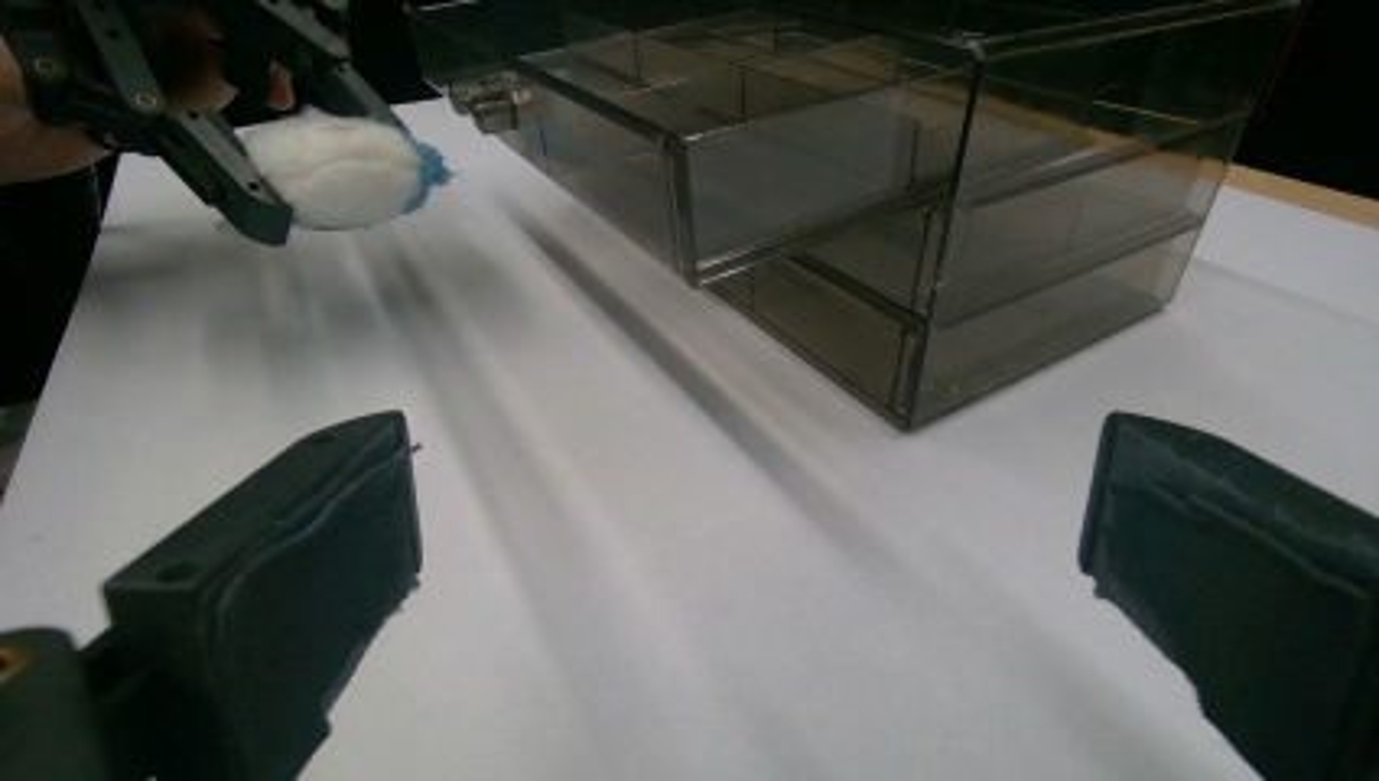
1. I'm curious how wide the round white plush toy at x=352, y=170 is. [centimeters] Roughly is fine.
3 cm
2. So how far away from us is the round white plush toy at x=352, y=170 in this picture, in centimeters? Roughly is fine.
21 cm
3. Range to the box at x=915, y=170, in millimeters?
172 mm
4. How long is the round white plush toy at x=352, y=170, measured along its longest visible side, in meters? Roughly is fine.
0.05 m
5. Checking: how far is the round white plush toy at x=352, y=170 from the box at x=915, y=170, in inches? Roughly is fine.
6 in
